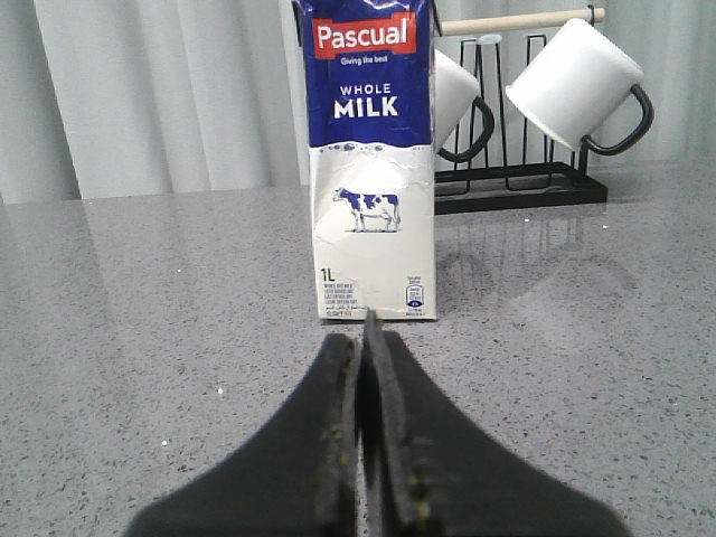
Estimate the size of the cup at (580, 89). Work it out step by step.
True span ≈ 11.9 cm
Edge pixels: (540, 52), (637, 141)
Span in pixels = √((637 - 540)² + (141 - 52)²) = 132 px
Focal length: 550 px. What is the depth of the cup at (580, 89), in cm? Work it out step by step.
Depth = focal length · true span / span in pixels = 550 · 11.9 / 132 = 49.6 cm
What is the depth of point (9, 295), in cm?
44.3
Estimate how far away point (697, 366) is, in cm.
28.4
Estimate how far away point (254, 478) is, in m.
0.061
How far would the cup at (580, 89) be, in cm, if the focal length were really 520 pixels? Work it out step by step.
Depth = focal length · true span / span in pixels = 520 · 11.9 / 132 = 46.9 cm
